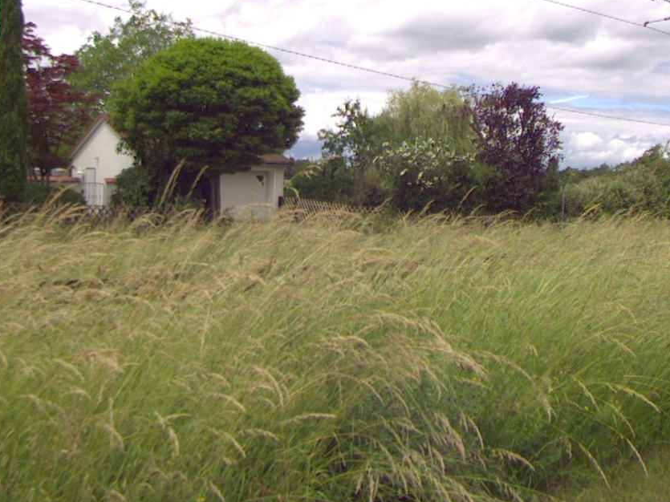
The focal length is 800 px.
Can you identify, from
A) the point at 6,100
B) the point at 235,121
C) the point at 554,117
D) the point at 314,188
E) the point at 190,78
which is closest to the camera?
the point at 6,100

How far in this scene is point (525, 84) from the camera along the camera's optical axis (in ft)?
113

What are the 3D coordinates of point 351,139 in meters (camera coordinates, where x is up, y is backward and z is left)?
(4.63, -34.26, -0.71)

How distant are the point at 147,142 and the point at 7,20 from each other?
857 cm

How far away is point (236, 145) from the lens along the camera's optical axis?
78.7 feet

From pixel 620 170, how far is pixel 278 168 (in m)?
20.5

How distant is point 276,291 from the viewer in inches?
178

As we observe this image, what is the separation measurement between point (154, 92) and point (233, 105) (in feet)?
8.00

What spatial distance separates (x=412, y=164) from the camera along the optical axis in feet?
102

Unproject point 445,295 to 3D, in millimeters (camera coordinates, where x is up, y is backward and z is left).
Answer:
(-311, -5910, -807)

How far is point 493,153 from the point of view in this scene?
1320 inches

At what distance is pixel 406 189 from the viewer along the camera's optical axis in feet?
104

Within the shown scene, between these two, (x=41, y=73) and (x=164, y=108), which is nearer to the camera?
(x=164, y=108)

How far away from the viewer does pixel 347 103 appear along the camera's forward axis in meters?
35.2

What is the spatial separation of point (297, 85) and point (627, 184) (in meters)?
21.3

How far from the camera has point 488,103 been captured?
35482 millimetres

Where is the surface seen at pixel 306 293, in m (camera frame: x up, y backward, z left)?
(-0.27, -5.39, 0.19)

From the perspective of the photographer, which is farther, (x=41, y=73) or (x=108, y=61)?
(x=108, y=61)

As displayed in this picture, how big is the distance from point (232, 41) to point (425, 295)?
2019 cm

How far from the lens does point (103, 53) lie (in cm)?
3946

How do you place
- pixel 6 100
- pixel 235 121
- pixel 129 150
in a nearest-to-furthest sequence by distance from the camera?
pixel 6 100, pixel 235 121, pixel 129 150

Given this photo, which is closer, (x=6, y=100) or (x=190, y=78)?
(x=6, y=100)

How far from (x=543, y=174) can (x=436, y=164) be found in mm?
7044
